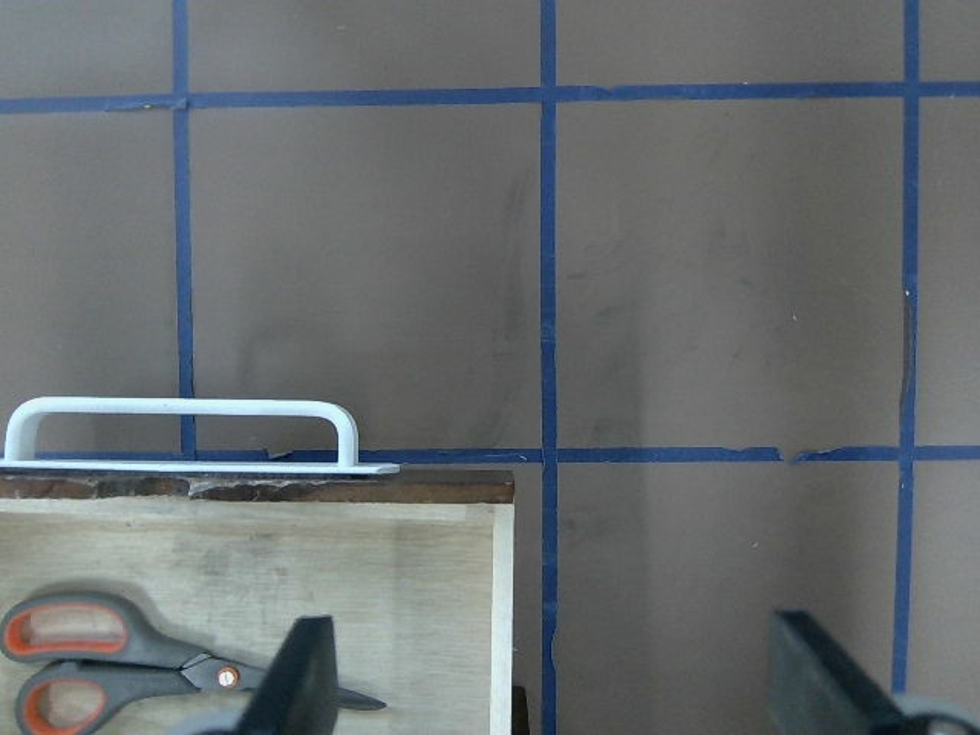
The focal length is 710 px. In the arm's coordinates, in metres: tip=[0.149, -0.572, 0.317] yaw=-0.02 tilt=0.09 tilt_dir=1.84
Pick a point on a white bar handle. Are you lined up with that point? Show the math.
White bar handle: at (25, 420)
Going straight down, the gripper lands at: (525, 452)
Gap right in the image ≈ -0.241 m
Gap up in the image ≈ 0.036 m
Image right, in the arm's axes = (cos(yaw), sin(yaw)) = (cos(-0.02), sin(-0.02)) = (1.000, -0.020)
Image up, in the arm's axes = (-sin(yaw), cos(yaw)) = (0.020, 1.000)
Move = gap right * image right + gap up * image up = -0.241 * (1.000, -0.020) + 0.036 * (0.020, 1.000) = (-0.240, 0.041) m
Goal = tip + move = (0.149, -0.572) + (-0.240, 0.041) = (-0.091, -0.531) m
Length of the move = sqrt((-0.240)^2 + 0.041^2) = 0.243 m
Lined up (within 0.02 m)? 0.243 >= 0.02, so no
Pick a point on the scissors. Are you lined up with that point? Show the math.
Scissors: at (114, 659)
Going straight down, the gripper lands at: (525, 452)
Gap right in the image ≈ -0.212 m
Gap up in the image ≈ -0.088 m
Image right, in the arm's axes = (cos(yaw), sin(yaw)) = (cos(-0.02), sin(-0.02)) = (1.000, -0.020)
Image up, in the arm's axes = (-sin(yaw), cos(yaw)) = (0.020, 1.000)
Move = gap right * image right + gap up * image up = -0.212 * (1.000, -0.020) + (-0.088) * (0.020, 1.000) = (-0.214, -0.084) m
Goal = tip + move = (0.149, -0.572) + (-0.214, -0.084) = (-0.065, -0.656) m
Length of the move = sqrt((-0.214)^2 + (-0.084)^2) = 0.230 m
Lined up (within 0.02 m)? 0.230 >= 0.02, so no
